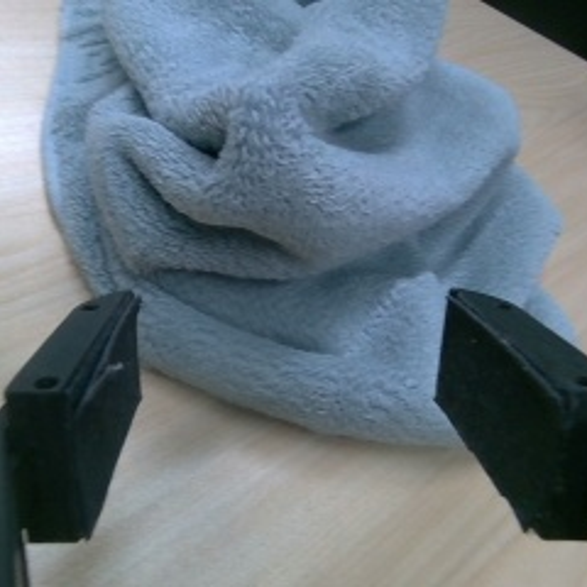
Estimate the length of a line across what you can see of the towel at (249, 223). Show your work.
True size ≈ 19.4 cm
Opposite edges: (57, 223), (558, 223)
Apparent size = 558 - 57 = 501 px
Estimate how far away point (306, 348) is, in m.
0.17
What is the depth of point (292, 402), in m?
0.16
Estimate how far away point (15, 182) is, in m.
0.20
